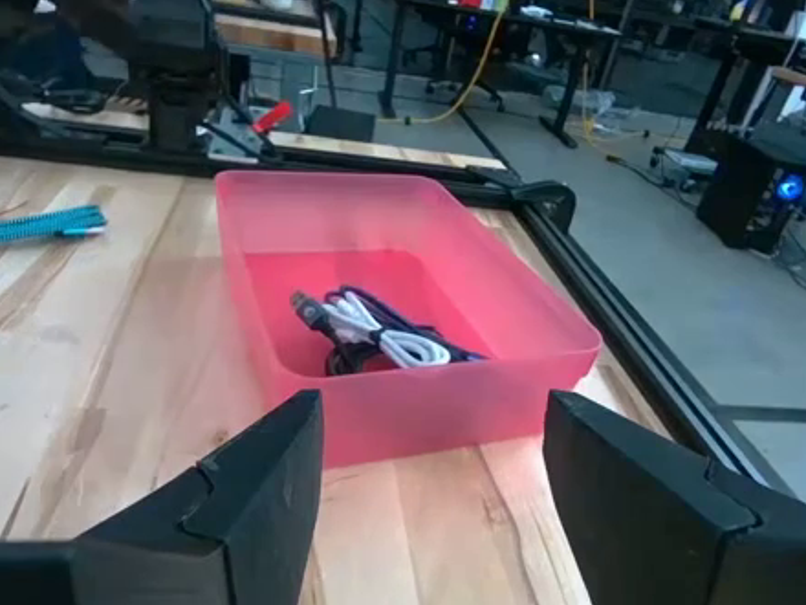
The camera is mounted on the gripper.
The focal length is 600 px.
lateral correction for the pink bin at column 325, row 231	left
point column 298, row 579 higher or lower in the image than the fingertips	lower
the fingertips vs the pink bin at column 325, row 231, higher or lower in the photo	lower
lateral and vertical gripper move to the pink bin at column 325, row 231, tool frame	2.6 inches to the left, 2.0 inches down
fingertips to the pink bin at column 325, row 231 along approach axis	16.1 inches
